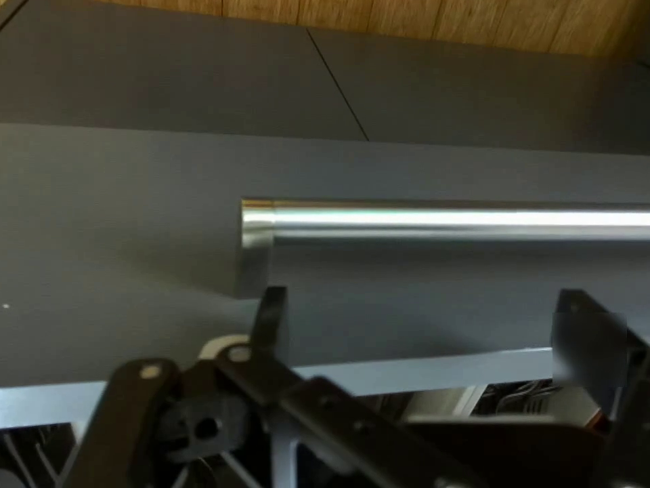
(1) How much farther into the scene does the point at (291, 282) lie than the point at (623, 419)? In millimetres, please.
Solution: ~94 millimeters
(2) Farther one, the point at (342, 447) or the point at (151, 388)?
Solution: the point at (151, 388)
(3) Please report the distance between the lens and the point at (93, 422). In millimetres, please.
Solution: ~91 millimeters
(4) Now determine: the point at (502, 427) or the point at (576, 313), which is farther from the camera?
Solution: the point at (576, 313)
